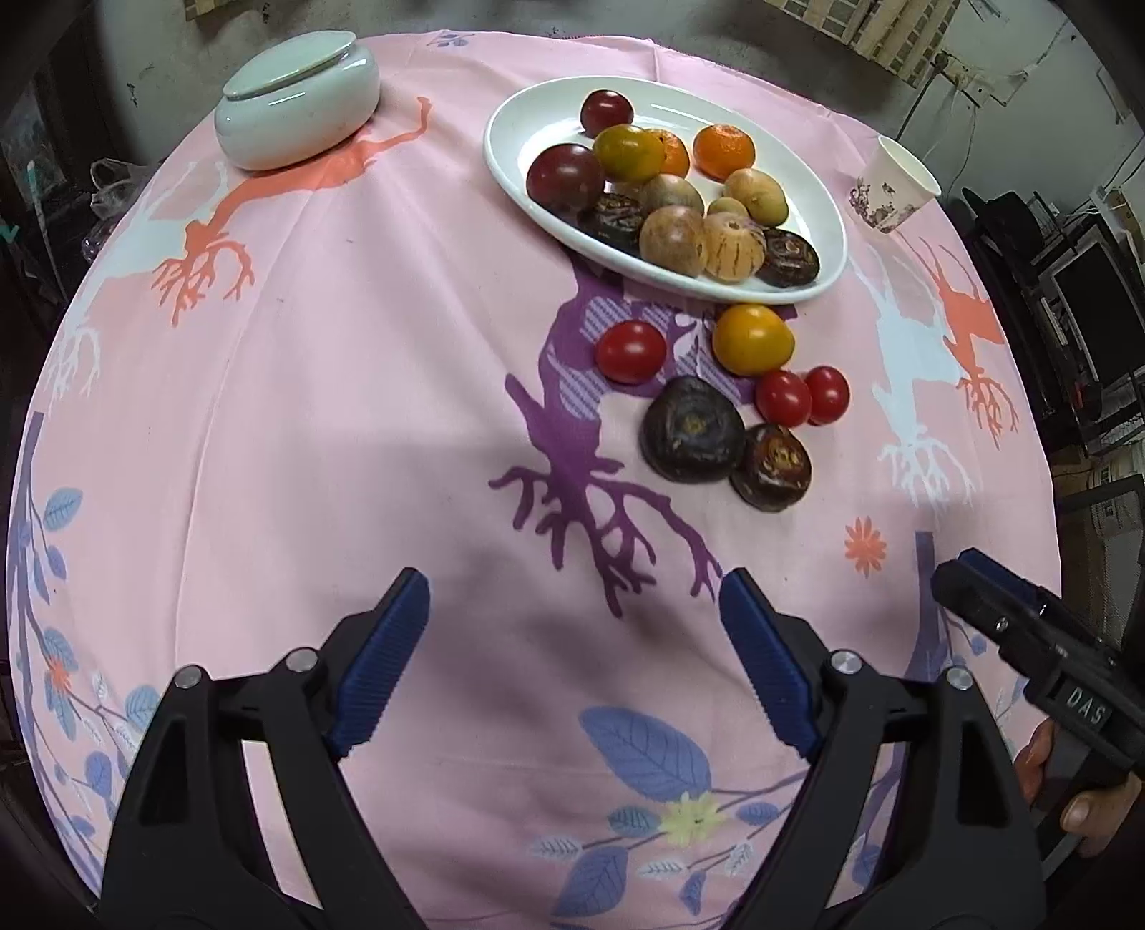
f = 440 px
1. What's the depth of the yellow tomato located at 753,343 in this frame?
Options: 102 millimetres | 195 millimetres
195 millimetres
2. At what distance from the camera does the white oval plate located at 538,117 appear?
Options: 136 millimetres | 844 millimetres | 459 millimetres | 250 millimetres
250 millimetres
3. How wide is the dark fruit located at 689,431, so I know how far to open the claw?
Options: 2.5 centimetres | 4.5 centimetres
4.5 centimetres
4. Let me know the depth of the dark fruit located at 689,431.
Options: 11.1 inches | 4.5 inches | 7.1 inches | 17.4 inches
7.1 inches
